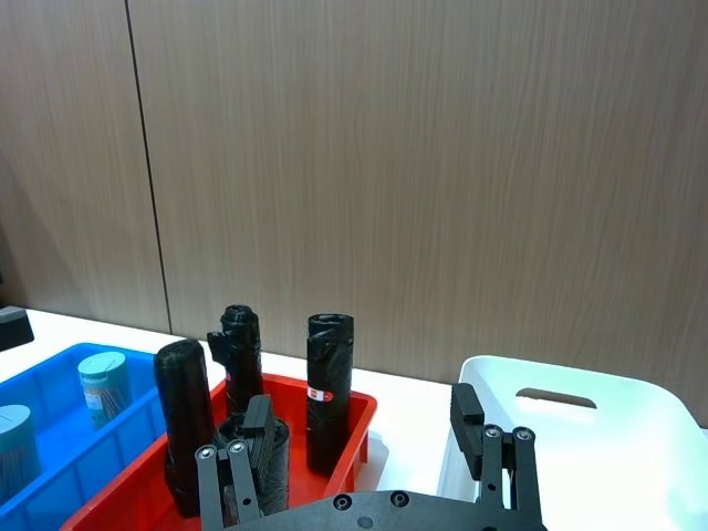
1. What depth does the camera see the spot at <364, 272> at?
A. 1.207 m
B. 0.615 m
B. 0.615 m
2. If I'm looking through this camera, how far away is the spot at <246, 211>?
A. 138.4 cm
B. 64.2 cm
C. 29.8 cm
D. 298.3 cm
B. 64.2 cm
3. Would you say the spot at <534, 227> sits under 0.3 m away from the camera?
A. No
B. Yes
A. No
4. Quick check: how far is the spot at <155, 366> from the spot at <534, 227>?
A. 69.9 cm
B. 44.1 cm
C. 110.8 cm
B. 44.1 cm
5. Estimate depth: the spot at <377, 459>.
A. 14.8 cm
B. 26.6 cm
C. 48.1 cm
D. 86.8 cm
C. 48.1 cm
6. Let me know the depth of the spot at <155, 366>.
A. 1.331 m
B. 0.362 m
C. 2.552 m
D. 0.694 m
B. 0.362 m
